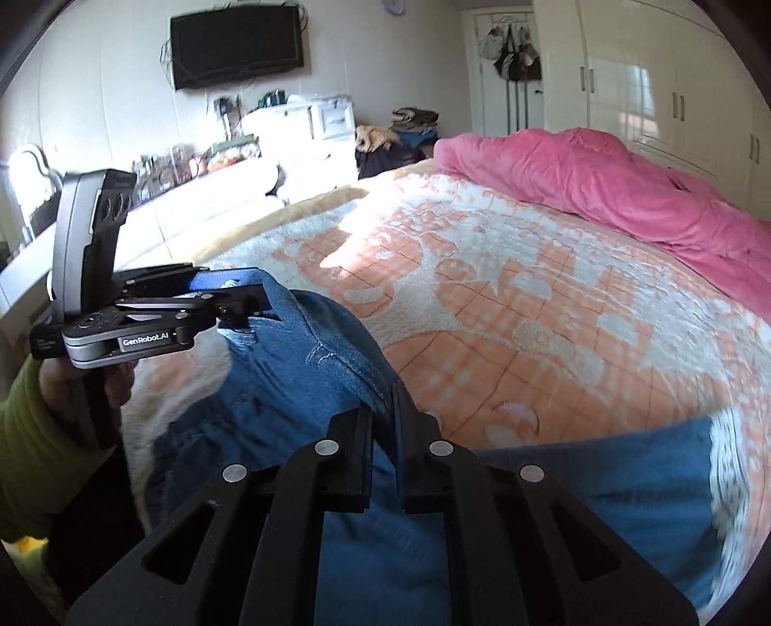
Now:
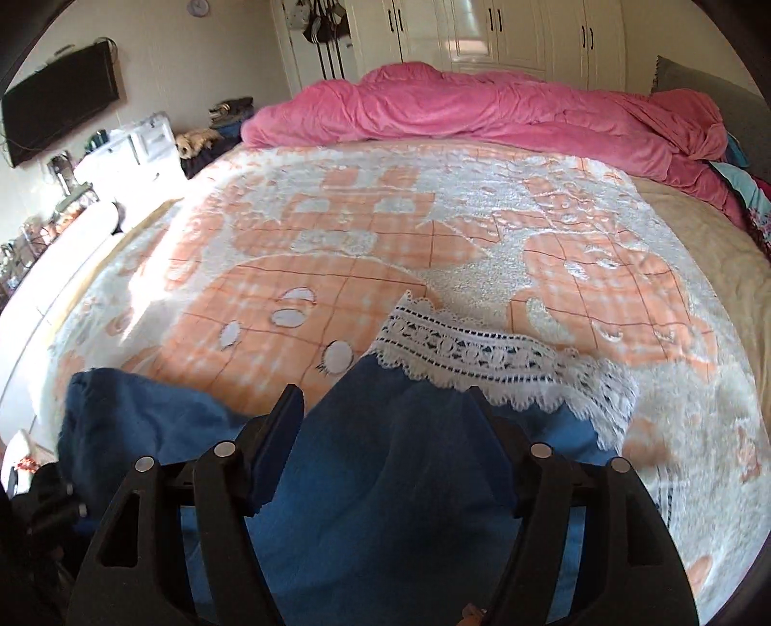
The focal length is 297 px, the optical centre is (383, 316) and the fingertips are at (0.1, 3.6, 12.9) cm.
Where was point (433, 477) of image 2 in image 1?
out of view
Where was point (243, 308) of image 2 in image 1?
[448, 398]
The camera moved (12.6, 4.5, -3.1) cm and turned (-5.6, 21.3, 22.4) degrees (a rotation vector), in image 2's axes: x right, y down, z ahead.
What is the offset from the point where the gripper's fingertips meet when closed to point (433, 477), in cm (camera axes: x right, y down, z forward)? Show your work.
Match in image 1: out of view, so can't triangulate
Depth ~ 13.9 cm
Right of the camera ~ 2.7 cm
Down from the camera ~ 8.5 cm
Offset = (right, down, depth) - fingertips = (2.7, 8.5, 13.9) - (0.1, 3.6, 12.9) = (2.6, 4.9, 1.0) cm
Between the fingers? no
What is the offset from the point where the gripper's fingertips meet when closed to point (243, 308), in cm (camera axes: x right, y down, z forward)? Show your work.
Match in image 1: (448, 398)
Lens distortion: too large to triangulate
Depth ~ 27.5 cm
Right of the camera ~ -14.1 cm
Down from the camera ~ -0.8 cm
Offset = (right, down, depth) - fingertips = (-14.1, -0.8, 27.5) - (0.1, 3.6, 12.9) = (-14.2, -4.4, 14.6) cm
Between the fingers? no
